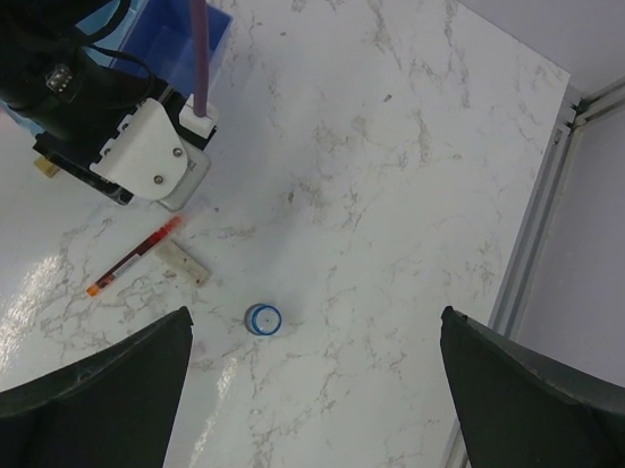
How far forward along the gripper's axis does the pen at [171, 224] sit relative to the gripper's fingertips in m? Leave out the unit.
0.238
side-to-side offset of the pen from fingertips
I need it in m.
left: 0.147
